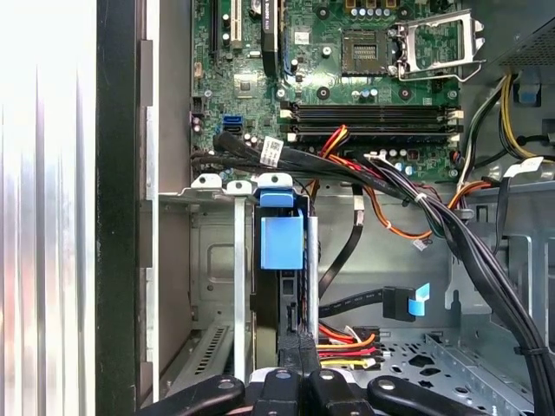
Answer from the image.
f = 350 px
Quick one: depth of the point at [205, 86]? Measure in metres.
0.312m, roughly.
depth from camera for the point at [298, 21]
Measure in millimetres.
Its depth is about 313mm.
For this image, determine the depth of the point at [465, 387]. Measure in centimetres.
That's 23.3cm.
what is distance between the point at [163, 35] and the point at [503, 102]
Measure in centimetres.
It's about 28.0cm.
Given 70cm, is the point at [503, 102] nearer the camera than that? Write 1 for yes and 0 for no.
1
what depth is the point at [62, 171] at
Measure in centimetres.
Somewhere near 33.0cm.
